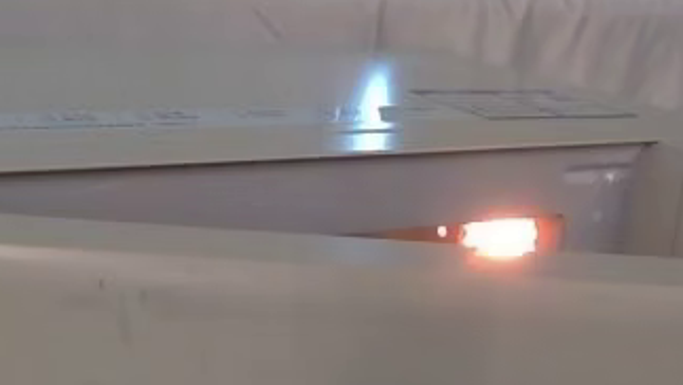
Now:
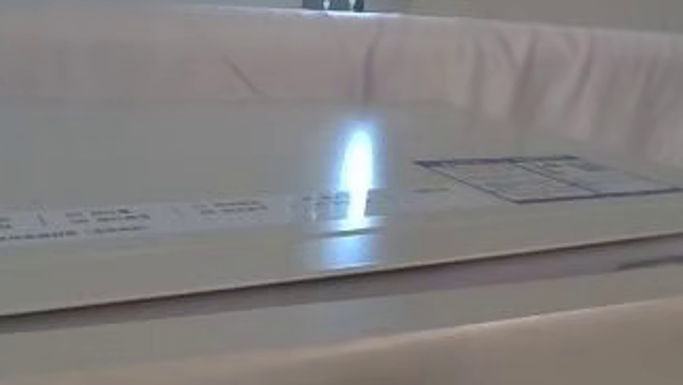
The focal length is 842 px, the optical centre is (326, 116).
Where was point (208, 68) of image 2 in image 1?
[239, 18]
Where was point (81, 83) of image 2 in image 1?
[130, 30]
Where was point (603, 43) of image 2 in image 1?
[598, 0]
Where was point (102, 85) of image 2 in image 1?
[148, 32]
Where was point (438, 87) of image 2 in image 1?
[444, 38]
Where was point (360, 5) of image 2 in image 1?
out of view
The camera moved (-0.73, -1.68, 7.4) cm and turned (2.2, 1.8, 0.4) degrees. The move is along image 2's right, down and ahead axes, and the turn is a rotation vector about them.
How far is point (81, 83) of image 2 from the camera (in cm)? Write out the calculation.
Same point in image 1: (130, 30)
Lens distortion: small
With the camera's turn undone = (130, 30) rotated by (-2.2, -1.8, -0.4) degrees = (102, 63)
Shift in x = 102 − 81 = 21 px
Pixels from centre = 102 − 326 = -224 px
Depth = (focal length × move right − pixels from centre × move ahead) / shift = (842 × (-0.73) − (-224) × 7.4) / 21 = (-614.66 − (-1657.6)) / 21 = 1042.94 / 21 = 49.7 cm
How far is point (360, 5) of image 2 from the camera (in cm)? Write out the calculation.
Same point in image 1: out of view, so can't triangulate
Estimated depth ≈ 82.9 cm
